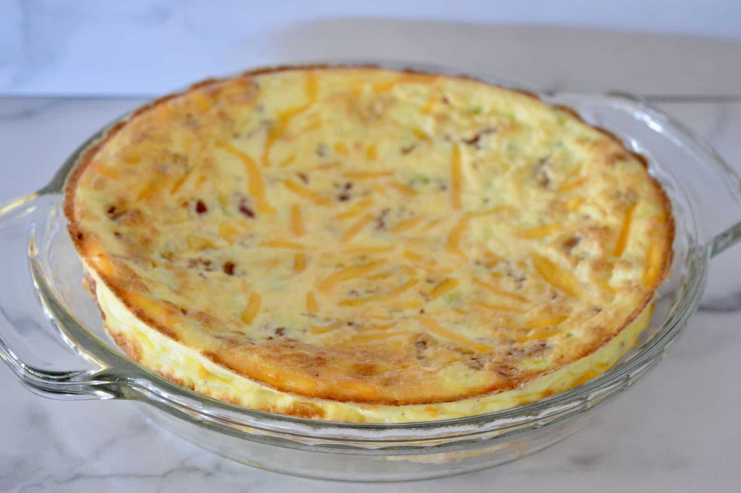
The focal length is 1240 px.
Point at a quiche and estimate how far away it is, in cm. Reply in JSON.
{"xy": [367, 244], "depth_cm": 48.6}
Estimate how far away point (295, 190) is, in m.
0.512
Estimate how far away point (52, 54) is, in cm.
60.8
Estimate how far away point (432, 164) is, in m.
0.527
